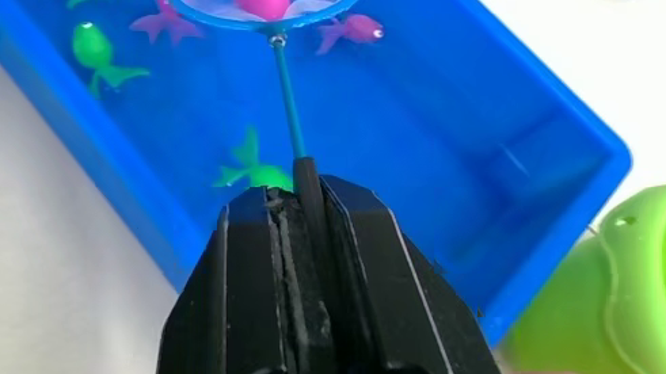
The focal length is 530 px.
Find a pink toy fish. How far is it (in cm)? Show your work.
Pixel: (358, 29)
Edge pixels: (322, 38), (380, 24)
Size in pixels = √((380 - 322)² + (38 - 24)²) = 60 px
Actual size ≈ 3.2 cm
Distance = focal length · actual size / size in pixels = 530 · 3.2 / 60 = 28.3 cm
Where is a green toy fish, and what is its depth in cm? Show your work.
Pixel: (92, 49)
Edge pixels: (92, 24), (121, 84)
Size in pixels = √((121 - 92)² + (84 - 24)²) = 67 px
Actual size ≈ 3.0 cm
Distance = focal length · actual size / size in pixels = 530 · 3.0 / 67 = 23.7 cm
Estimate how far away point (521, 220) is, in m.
0.268
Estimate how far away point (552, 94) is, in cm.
25.2
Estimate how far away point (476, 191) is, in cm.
28.9
